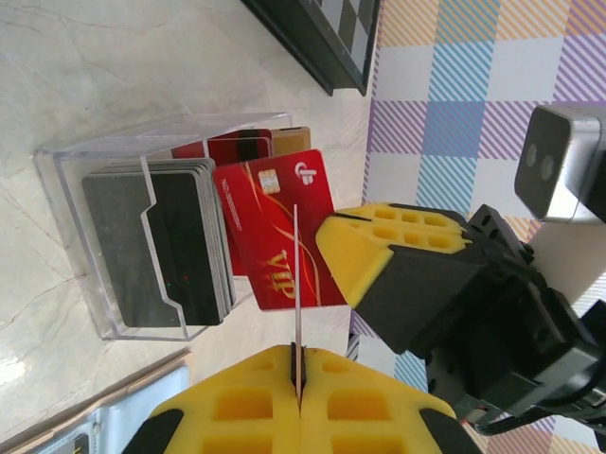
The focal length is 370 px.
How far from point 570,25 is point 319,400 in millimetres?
667

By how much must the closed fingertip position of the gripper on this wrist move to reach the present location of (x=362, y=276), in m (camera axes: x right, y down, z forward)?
(0.027, -0.014, 0.067)

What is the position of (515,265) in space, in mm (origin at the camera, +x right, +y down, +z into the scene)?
(91, 15, 154)

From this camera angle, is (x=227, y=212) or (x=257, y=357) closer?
(x=257, y=357)

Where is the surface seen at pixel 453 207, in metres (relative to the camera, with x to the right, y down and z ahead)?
(0.261, -0.035, 0.622)

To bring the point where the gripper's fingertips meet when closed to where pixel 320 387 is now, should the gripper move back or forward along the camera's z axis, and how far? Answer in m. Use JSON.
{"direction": "back", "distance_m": 0.024}

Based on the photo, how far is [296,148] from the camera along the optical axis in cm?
21.3

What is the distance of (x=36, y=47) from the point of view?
0.499 feet

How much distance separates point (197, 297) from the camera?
185 mm

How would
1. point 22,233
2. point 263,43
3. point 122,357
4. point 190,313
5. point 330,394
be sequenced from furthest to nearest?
point 263,43, point 122,357, point 190,313, point 22,233, point 330,394

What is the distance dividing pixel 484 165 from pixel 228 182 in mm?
535

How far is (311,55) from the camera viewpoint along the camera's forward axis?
0.346 meters

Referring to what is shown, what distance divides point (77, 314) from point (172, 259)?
6.0cm

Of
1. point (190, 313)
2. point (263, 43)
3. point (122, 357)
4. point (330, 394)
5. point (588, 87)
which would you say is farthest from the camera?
point (588, 87)

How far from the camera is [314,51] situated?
336mm

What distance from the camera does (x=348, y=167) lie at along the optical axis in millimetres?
531

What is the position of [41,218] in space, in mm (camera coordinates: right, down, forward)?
(-114, -4, 164)

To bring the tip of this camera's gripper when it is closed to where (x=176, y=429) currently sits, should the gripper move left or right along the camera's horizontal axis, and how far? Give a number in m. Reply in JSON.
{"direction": "left", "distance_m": 0.019}

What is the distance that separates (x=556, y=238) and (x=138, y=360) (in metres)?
0.234

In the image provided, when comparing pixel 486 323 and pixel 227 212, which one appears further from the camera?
pixel 227 212

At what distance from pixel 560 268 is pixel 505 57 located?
20.77 inches

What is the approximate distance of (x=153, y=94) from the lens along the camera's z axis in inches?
8.19

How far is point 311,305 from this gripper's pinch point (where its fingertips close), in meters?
0.104

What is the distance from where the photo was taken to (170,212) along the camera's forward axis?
0.168 metres

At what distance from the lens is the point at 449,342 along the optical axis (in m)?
0.169

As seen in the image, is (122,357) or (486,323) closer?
(486,323)

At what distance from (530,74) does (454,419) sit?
2.087ft
